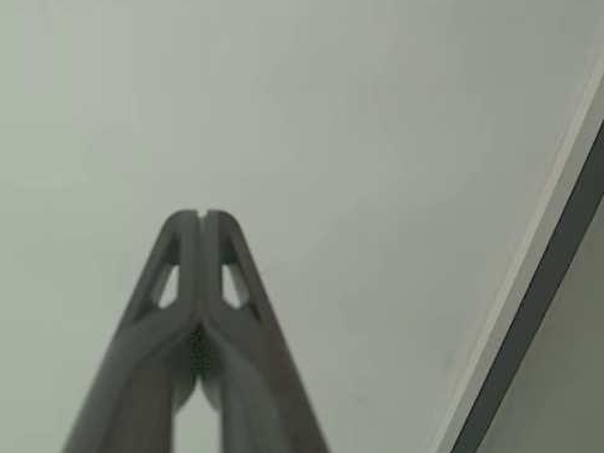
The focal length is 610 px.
### Of the two, the spot at pixel x=294, y=312 and the spot at pixel x=159, y=97, which one is farther back?
spot at pixel x=294, y=312

### What's the depth of the spot at pixel x=402, y=140 in this frame? [cm] Digits only.
62.7

### The spot at pixel x=204, y=67 and the spot at pixel x=455, y=304: which is further from the camera?
spot at pixel x=455, y=304

### does the spot at pixel x=568, y=340 sit further than 160 cm away from the lens
Write 1 for yes and 0 for no.
0

### What's the z-distance of the spot at pixel x=165, y=79 from the camera? [cm] Digits only.
54.5

### Checking: how far is the spot at pixel x=294, y=312 from the spot at pixel x=204, y=67? [cm] Digits only.
31.2

### Checking: how far is the spot at pixel x=165, y=79 from the spot at pixel x=159, y=97? [cm] Digits only.
1.9

